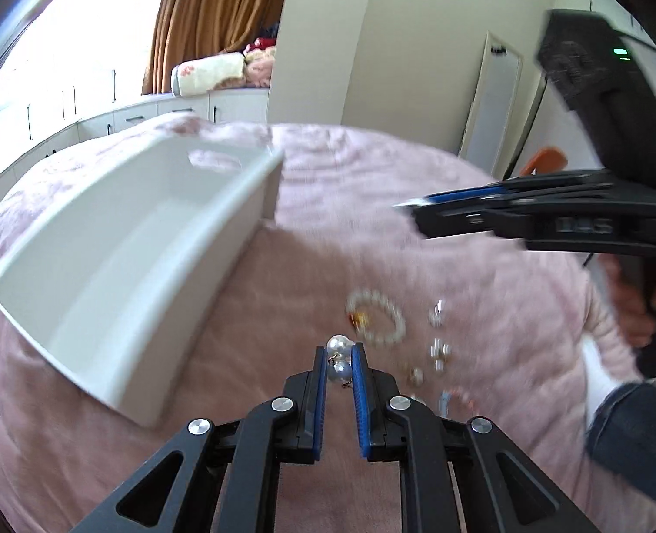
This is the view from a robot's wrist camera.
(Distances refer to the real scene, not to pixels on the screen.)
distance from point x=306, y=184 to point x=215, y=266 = 28.0 cm
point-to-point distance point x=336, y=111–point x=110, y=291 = 131.9 cm
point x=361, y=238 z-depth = 35.9 cm
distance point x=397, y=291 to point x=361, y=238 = 9.6 cm
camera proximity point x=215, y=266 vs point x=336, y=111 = Point x=215, y=266
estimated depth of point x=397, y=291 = 29.9 cm
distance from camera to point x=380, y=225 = 39.3 cm
